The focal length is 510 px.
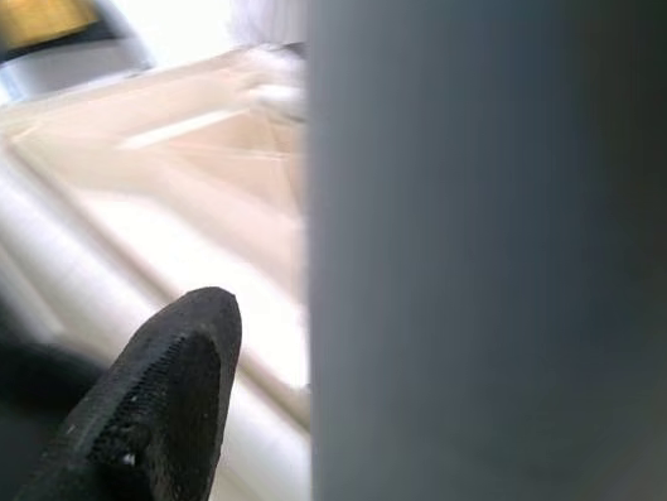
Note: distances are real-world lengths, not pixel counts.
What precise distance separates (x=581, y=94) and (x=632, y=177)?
0.012 meters

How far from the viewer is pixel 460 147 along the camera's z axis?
74mm

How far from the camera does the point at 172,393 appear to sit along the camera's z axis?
0.068m

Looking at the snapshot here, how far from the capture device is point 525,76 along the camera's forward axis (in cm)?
6.7

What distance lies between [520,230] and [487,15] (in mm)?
29

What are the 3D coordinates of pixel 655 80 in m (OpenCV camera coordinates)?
(0.039, -0.021, 0.061)

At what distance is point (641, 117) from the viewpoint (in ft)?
0.206

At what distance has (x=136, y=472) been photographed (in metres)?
0.060

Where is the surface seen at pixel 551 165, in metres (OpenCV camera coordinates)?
(0.029, -0.011, 0.067)

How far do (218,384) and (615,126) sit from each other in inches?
2.71

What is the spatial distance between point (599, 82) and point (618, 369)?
0.040 m

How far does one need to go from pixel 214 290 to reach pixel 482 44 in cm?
6.5

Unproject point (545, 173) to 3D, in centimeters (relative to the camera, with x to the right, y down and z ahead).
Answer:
(2.8, -1.0, 6.8)

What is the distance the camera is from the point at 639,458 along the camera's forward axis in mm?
79

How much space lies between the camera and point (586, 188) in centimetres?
6.6

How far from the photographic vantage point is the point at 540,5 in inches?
2.49

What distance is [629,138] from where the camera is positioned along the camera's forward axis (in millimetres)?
64
